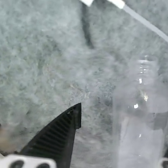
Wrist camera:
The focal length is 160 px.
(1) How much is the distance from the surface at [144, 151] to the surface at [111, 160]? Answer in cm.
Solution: 3.6 cm
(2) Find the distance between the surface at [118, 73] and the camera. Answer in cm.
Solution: 12.7 cm
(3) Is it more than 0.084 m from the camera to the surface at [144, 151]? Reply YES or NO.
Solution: YES
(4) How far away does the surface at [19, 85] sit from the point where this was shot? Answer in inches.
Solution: 5.6 in
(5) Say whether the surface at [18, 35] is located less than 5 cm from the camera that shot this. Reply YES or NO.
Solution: NO
